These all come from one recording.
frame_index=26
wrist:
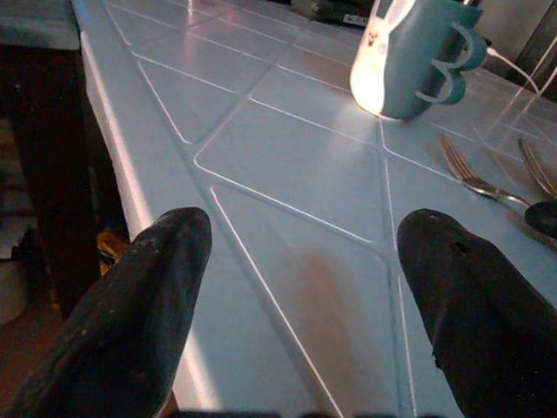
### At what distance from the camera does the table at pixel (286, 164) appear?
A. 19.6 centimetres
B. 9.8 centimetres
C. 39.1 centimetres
A. 19.6 centimetres

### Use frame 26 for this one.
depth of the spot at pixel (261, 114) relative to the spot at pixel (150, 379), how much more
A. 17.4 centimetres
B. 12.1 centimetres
A. 17.4 centimetres

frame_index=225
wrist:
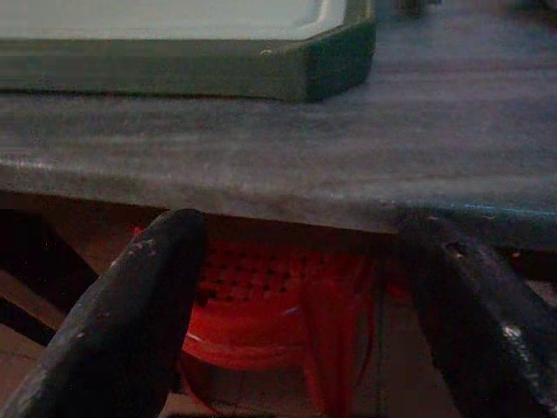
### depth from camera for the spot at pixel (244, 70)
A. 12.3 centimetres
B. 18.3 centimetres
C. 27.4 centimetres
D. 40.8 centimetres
A. 12.3 centimetres

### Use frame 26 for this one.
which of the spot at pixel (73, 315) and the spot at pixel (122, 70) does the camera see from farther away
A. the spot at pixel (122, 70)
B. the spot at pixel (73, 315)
A. the spot at pixel (122, 70)

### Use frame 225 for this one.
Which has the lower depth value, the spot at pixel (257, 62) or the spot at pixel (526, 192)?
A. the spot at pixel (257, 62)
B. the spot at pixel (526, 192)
B. the spot at pixel (526, 192)

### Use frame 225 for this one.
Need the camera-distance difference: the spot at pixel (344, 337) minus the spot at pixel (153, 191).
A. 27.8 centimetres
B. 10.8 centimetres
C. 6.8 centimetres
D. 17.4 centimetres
A. 27.8 centimetres

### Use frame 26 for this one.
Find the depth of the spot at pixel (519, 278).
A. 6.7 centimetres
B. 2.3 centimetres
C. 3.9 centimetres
A. 6.7 centimetres

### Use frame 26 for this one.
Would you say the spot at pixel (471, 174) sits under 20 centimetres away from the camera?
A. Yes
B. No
B. No

